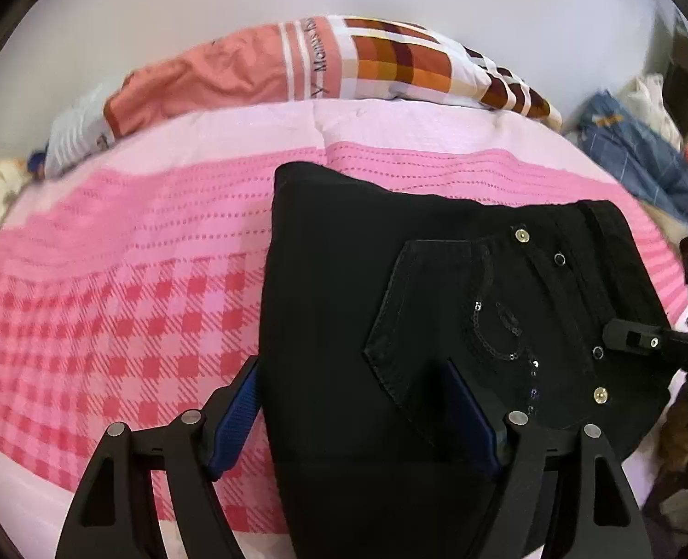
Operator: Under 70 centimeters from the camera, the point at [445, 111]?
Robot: yes
